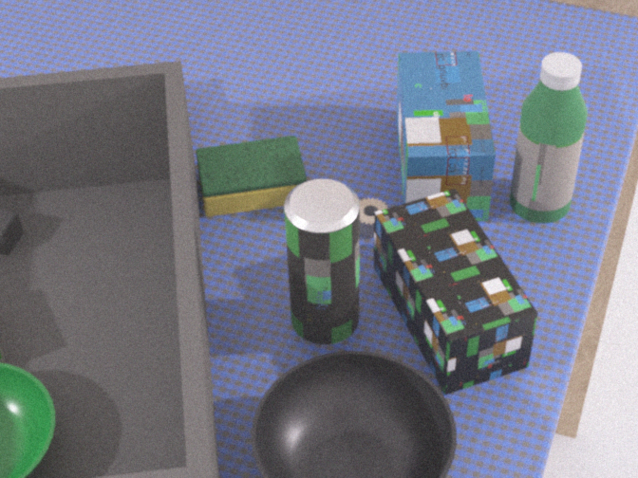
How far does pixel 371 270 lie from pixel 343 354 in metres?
0.129

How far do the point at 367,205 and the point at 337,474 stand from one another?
25.3 centimetres

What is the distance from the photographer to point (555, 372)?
2.934 feet

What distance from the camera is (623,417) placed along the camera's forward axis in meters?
1.744

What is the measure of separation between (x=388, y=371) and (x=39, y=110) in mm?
361

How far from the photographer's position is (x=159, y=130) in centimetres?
100.1

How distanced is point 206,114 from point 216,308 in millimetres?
236

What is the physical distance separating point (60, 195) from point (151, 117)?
0.114 meters

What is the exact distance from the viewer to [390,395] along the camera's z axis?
86.0 centimetres

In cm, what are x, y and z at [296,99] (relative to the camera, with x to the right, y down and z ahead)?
(-2.1, -13.1, 111.7)

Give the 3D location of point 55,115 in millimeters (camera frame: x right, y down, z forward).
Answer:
(-216, -102, 976)

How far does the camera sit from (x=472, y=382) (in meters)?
0.883

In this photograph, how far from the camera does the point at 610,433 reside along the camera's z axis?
172.5cm

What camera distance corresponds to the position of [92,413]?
2.868ft

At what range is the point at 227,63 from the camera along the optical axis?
1157mm

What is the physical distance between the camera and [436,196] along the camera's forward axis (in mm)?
931

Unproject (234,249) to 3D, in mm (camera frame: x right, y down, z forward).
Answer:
(-70, 9, 987)
